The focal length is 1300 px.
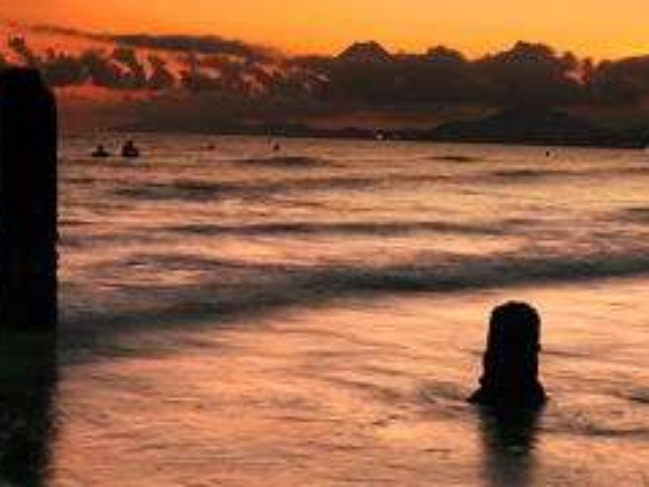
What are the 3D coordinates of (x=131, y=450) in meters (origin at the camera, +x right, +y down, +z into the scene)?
(-1.57, 1.68, 10.47)

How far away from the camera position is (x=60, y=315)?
62.6 feet

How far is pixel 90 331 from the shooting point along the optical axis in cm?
1751

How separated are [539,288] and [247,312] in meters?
6.69

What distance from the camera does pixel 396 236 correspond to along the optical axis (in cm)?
4018

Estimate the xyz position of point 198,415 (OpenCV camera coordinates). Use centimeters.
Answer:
(-117, 159, 1201)

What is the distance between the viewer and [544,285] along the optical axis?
2551cm

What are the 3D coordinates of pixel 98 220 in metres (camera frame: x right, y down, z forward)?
(-7.89, -0.80, 44.93)

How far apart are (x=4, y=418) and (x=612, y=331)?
9475mm

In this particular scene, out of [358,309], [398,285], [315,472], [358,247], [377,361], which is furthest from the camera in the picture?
[358,247]

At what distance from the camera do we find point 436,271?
29043 mm

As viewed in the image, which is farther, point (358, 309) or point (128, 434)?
point (358, 309)

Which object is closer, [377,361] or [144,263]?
[377,361]

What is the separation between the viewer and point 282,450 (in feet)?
34.4

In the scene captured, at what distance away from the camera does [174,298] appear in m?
22.3

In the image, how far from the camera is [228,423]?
11.6 m

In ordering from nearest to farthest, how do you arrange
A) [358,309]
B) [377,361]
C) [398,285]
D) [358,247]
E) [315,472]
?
[315,472]
[377,361]
[358,309]
[398,285]
[358,247]

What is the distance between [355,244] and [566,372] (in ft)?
72.2

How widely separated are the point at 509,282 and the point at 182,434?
1596cm

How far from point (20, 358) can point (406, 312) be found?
25.2 feet

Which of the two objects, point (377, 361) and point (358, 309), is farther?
point (358, 309)

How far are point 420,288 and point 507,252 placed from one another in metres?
9.68

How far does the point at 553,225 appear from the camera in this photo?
1856 inches
